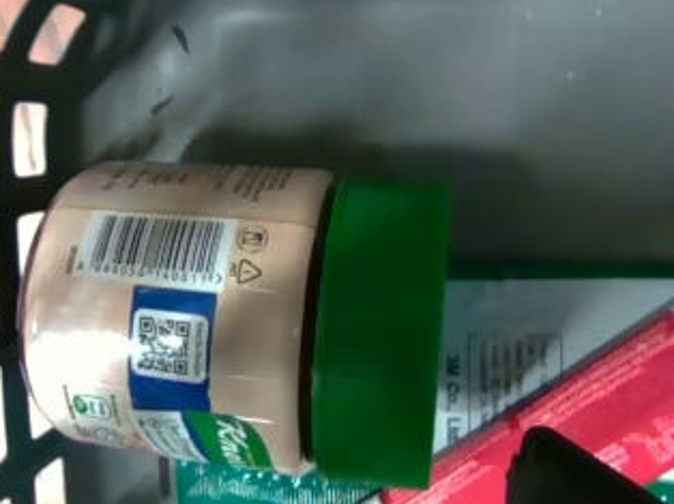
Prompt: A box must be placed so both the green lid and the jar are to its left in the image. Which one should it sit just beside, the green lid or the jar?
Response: the green lid

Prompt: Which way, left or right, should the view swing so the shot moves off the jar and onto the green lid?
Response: right

